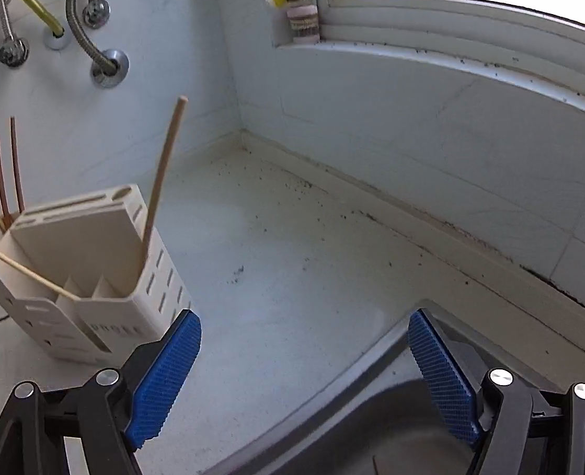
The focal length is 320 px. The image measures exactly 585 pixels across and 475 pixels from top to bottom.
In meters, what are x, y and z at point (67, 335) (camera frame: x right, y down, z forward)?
(-0.225, 0.099, 0.253)

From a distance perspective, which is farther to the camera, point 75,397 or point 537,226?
point 537,226

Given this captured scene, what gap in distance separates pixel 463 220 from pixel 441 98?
0.138m

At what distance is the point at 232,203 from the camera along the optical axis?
50.0 cm

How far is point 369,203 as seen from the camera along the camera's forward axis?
0.424 meters

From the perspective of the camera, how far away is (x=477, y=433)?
56 mm

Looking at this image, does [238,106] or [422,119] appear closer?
[422,119]

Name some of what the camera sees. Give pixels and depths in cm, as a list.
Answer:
- holder (118, 328): 23.3 cm

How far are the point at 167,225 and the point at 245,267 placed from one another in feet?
0.573

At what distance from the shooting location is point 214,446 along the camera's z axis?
229 mm

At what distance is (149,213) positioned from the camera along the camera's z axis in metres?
0.217

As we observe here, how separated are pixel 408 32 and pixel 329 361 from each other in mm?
376

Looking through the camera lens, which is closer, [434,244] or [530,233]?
[530,233]

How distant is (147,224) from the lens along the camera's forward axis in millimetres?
220

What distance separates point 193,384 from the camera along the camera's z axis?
10.94 inches

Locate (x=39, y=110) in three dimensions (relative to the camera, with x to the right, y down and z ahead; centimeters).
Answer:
(-40.8, -20.0, 36.6)

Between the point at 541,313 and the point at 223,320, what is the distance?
351 mm

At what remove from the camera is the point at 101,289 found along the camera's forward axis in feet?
0.807
